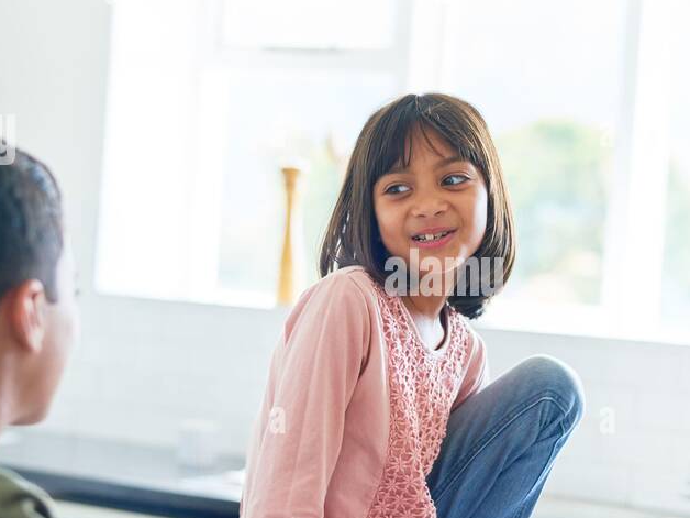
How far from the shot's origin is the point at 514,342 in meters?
3.19

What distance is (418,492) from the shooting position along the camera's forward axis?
61.7 inches

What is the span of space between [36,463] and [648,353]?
1433mm

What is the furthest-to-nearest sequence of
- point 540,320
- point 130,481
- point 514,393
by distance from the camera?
point 540,320, point 130,481, point 514,393

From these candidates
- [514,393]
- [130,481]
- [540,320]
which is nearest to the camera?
[514,393]

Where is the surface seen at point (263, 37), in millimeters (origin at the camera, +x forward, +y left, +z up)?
(3836, 232, 632)

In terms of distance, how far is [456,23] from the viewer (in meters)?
3.59

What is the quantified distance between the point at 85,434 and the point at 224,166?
2.87 ft

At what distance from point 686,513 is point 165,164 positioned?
70.8 inches

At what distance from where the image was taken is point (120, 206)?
12.2ft

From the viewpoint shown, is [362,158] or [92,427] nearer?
[362,158]

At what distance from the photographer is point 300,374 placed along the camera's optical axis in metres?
1.50

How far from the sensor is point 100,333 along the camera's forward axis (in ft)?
12.2

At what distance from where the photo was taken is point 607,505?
3065mm

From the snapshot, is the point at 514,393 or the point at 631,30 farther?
the point at 631,30

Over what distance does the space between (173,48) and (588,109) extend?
125 cm

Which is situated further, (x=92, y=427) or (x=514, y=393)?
(x=92, y=427)

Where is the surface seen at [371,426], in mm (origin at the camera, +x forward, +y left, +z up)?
(1548, -32, -198)

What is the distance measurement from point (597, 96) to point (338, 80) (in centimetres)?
76

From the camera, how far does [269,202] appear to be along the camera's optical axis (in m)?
3.84

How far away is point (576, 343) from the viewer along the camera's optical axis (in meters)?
3.14

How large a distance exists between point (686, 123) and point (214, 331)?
136cm

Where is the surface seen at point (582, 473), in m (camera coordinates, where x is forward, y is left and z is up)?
(3.11, -0.57, -0.52)
